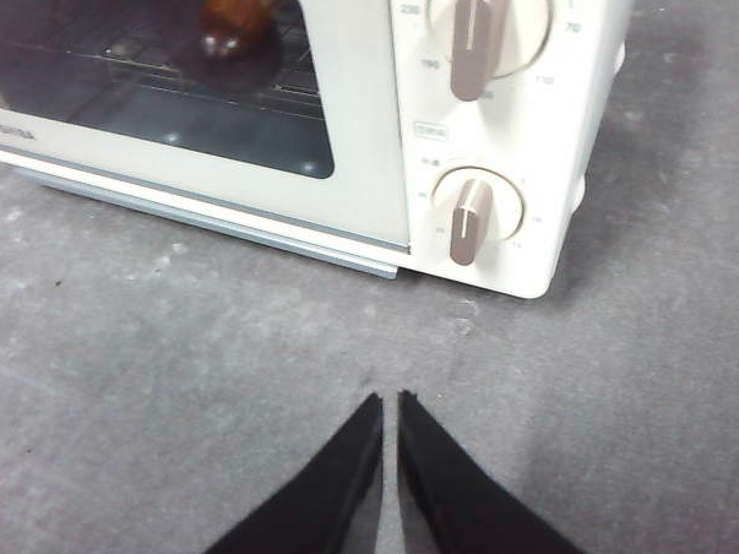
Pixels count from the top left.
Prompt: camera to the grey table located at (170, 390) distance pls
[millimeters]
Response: 269 mm

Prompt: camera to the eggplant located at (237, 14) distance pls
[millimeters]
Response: 202 mm

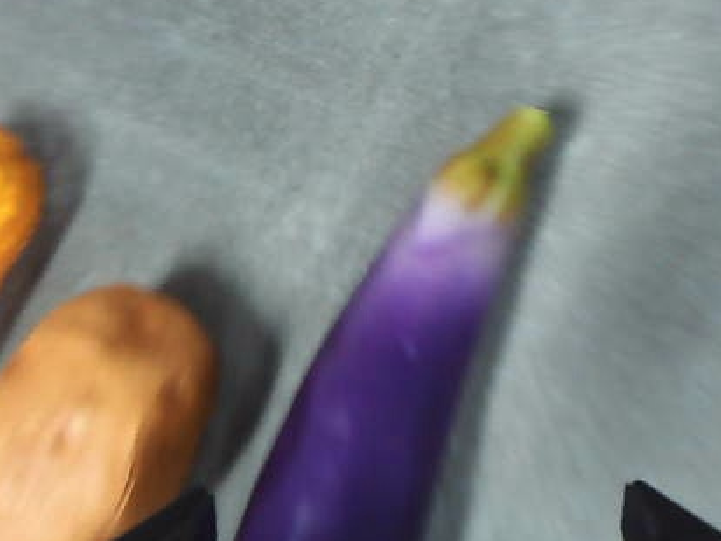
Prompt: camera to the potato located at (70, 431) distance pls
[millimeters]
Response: 213 mm

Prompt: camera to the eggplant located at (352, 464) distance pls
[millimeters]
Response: 194 mm

